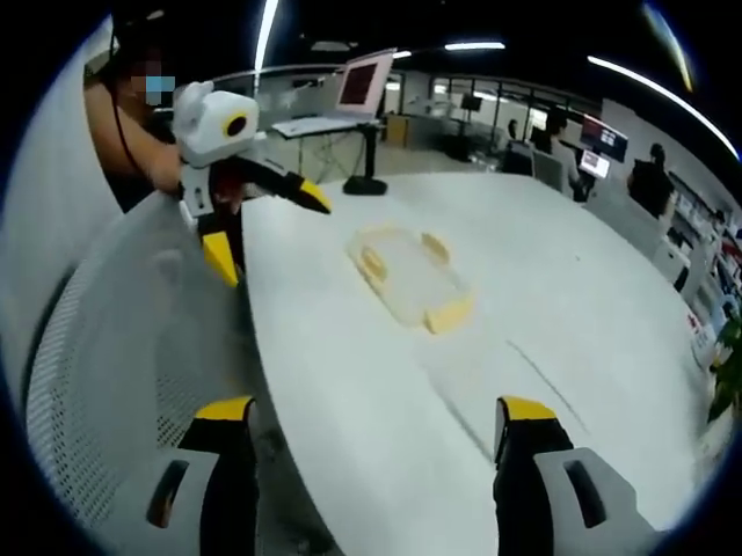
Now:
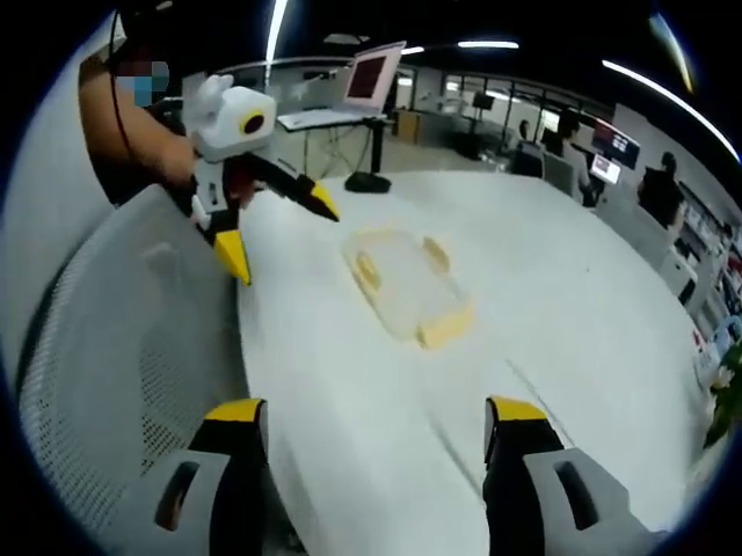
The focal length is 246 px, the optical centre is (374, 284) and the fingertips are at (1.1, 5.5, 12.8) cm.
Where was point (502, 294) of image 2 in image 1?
[500, 284]
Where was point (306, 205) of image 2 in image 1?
[297, 201]
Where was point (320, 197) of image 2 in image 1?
[311, 192]
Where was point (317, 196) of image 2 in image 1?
[307, 191]
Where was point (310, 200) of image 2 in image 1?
[300, 196]
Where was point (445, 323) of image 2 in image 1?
[449, 311]
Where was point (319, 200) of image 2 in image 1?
[309, 195]
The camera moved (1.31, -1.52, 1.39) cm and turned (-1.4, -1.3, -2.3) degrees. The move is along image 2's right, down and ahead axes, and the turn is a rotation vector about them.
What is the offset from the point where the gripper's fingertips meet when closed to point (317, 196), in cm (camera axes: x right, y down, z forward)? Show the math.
Match in image 1: (307, 191)
Lens distortion: too large to triangulate
Depth by eye ≈ 25.0 cm
Right of the camera ≈ -6.2 cm
Down from the camera ≈ -9.5 cm
Offset = (right, down, depth) - fingertips = (-6.2, -9.5, 25.0) - (1.1, 5.5, 12.8) = (-7.3, -15.0, 12.2) cm
Between the fingers? no
